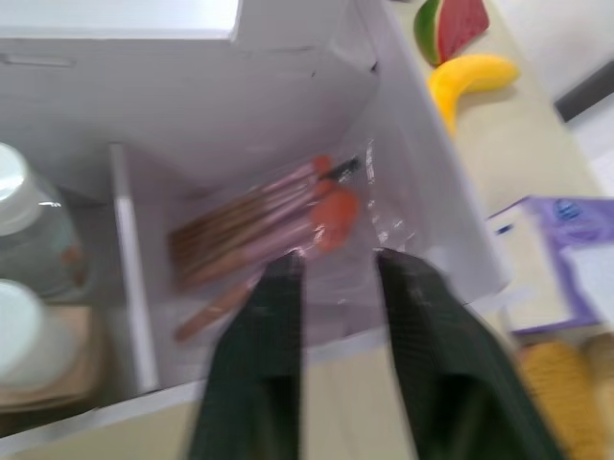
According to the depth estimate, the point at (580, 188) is 39.0 centimeters from the camera.
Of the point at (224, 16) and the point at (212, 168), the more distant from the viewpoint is the point at (212, 168).
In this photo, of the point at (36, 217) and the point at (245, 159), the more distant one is the point at (245, 159).
